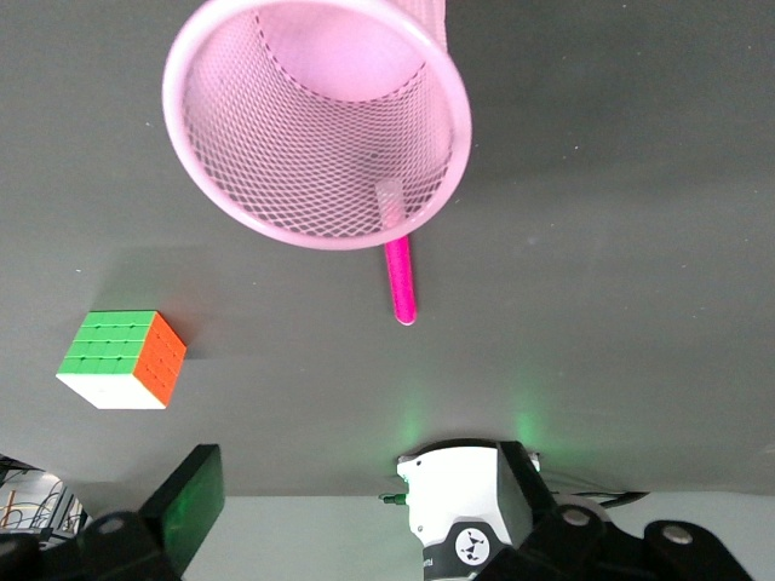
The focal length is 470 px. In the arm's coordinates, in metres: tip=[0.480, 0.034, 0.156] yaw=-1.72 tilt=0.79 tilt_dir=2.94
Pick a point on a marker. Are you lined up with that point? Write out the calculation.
Marker: at (399, 285)
Going straight down, the gripper lands at: (385, 181)
Gap right in the picture ≈ 0.008 m
Gap up in the picture ≈ -0.081 m
Picture right, in the arm's axes = (cos(yaw), sin(yaw)) = (cos(-1.72), sin(-1.72)) = (-0.149, -0.989)
Picture up, in the arm's axes = (-sin(yaw), cos(yaw)) = (0.989, -0.149)
Move = gap right * picture right + gap up * picture up = 0.008 * (-0.149, -0.989) + (-0.081) * (0.989, -0.149) = (-0.081, 0.004) m
New position = tip + move = (0.480, 0.034) + (-0.081, 0.004) = (0.399, 0.038) m
Length of the move = sqrt((-0.081)^2 + 0.004^2) = 0.081 m
Lined up (within 0.02 m)? 0.081 >= 0.02, so no
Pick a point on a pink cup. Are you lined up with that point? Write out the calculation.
Pink cup: at (220, 201)
Going straight down, the gripper lands at: (385, 181)
Gap right in the picture ≈ -0.049 m
Gap up in the picture ≈ 0.065 m (measured parallel to the ground, though from here the point appears below the landing spot)
Picture right, in the arm's axes = (cos(yaw), sin(yaw)) = (cos(-1.72), sin(-1.72)) = (-0.149, -0.989)
Picture up, in the arm's axes = (-sin(yaw), cos(yaw)) = (0.989, -0.149)
Move = gap right * picture right + gap up * picture up = -0.049 * (-0.149, -0.989) + 0.065 * (0.989, -0.149) = (0.072, 0.039) m
New position = tip + move = (0.480, 0.034) + (0.072, 0.039) = (0.552, 0.073) m
Length of the move = sqrt(0.072^2 + 0.039^2) = 0.082 m
Lined up (within 0.02 m)? 0.082 >= 0.02, so no
